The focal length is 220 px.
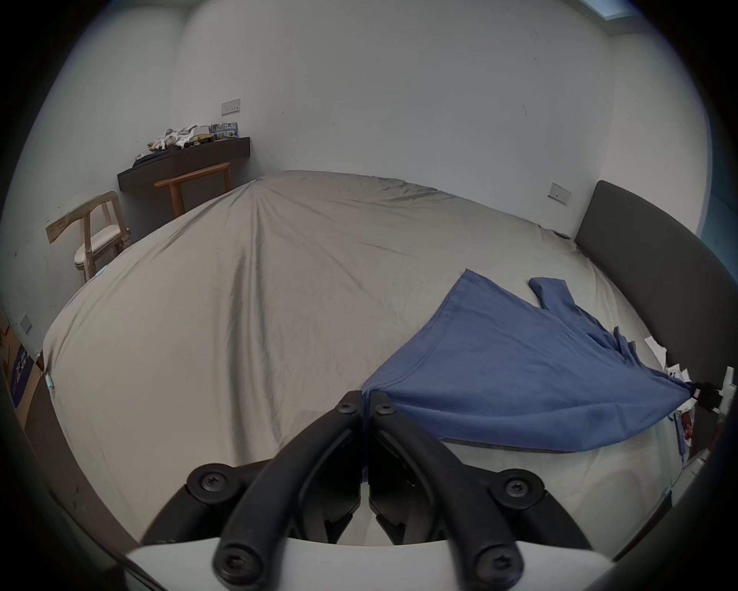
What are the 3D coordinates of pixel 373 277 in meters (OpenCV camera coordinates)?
(0.008, -0.034, 0.385)

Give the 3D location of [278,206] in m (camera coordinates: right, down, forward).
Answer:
(-0.290, -0.289, 0.626)

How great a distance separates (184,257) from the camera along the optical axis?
0.364 meters

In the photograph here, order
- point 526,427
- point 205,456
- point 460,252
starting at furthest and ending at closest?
point 460,252 > point 526,427 > point 205,456

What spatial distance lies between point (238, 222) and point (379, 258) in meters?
0.406

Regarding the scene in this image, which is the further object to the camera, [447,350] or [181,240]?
[181,240]

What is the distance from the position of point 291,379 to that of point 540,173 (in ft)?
4.954

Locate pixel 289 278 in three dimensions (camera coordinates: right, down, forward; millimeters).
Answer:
(-135, -31, 354)

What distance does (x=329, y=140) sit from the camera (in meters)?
1.037

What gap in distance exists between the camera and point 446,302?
353 mm

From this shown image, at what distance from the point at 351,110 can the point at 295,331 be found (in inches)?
48.79

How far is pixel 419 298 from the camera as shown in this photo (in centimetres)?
35.8

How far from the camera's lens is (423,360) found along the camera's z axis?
0.251m

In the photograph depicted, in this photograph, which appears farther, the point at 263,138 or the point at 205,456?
the point at 263,138

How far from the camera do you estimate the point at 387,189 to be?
932 millimetres

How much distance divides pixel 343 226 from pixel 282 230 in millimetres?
154

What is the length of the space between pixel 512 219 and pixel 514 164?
331 mm

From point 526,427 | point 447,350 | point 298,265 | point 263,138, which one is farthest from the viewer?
point 263,138

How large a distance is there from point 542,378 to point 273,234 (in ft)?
1.935

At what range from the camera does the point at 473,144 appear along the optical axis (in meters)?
0.909

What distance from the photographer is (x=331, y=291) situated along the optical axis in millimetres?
344

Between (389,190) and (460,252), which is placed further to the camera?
(389,190)

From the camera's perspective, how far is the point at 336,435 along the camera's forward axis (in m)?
0.069
